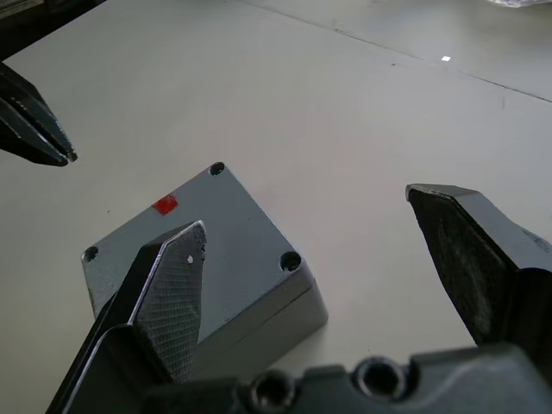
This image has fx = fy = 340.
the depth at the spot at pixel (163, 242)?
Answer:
8.0 cm
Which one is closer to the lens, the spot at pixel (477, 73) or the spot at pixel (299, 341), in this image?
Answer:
the spot at pixel (299, 341)
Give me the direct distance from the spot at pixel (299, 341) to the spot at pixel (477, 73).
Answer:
22.7 cm
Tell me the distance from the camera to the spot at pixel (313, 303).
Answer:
15.0 cm
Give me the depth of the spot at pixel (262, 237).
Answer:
13.6 cm
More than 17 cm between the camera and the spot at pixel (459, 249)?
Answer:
no
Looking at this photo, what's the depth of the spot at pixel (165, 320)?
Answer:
7.0 cm
